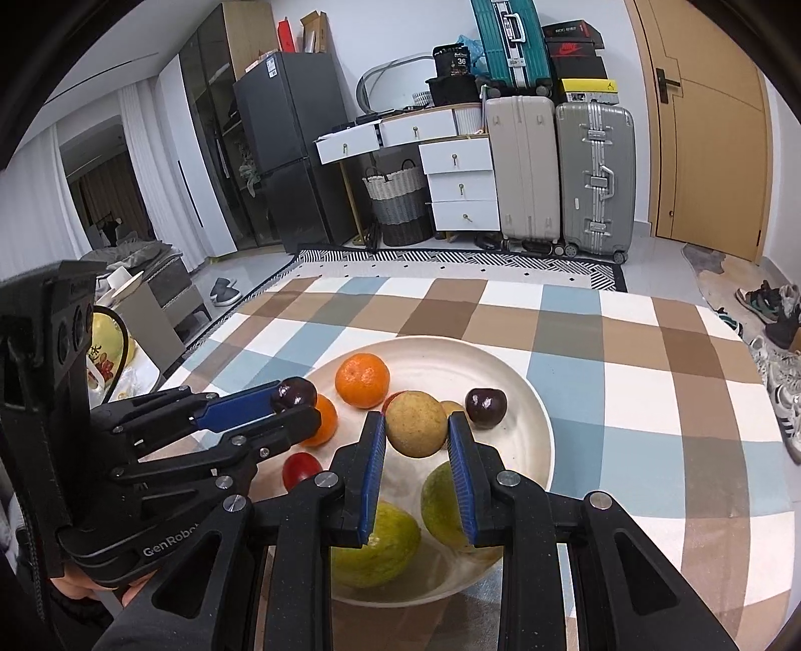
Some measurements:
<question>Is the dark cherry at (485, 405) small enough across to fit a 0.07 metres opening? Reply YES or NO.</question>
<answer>YES</answer>
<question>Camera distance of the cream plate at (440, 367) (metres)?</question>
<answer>approx. 0.262 metres</answer>
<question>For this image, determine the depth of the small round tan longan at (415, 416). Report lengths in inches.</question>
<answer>approx. 4.7 inches</answer>
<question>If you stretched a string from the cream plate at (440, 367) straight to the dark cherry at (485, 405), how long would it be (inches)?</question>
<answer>approx. 2.7 inches</answer>
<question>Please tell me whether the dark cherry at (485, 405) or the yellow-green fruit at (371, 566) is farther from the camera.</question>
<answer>the dark cherry</answer>
